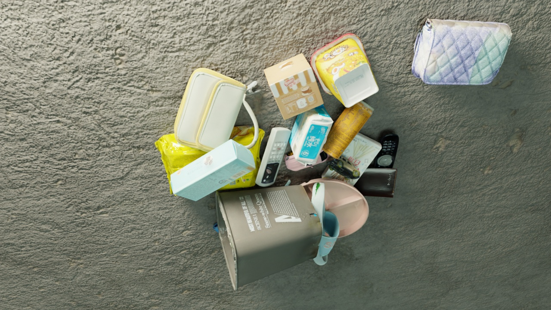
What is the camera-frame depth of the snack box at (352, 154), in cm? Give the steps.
Opposite edges: (321, 176), (380, 143)
True span across the view ~ 17.4 cm
Span in pixels = sqrt((380 - 321)**2 + (176 - 143)**2) = 68 px
Focal length ~ 390 px
Depth = focal length * true span / span in pixels = 390 * 17.4 / 68 = 99.8 cm
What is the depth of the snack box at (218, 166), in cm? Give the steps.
Opposite edges: (173, 193), (250, 151)
True span across the view ~ 19.0 cm
Span in pixels = sqrt((250 - 173)**2 + (193 - 151)**2) = 88 px
Depth = focal length * true span / span in pixels = 390 * 19.0 / 88 = 84.2 cm
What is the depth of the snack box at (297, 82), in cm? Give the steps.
Opposite edges: (283, 60), (304, 112)
True span across the view ~ 11.9 cm
Span in pixels = sqrt((304 - 283)**2 + (112 - 60)**2) = 56 px
Depth = focal length * true span / span in pixels = 390 * 11.9 / 56 = 82.9 cm
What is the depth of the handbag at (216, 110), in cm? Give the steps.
Opposite edges: (174, 123), (258, 123)
True span across the view ~ 17.6 cm
Span in pixels = 258 - 174 = 84 px
Depth = focal length * true span / span in pixels = 390 * 17.6 / 84 = 81.7 cm
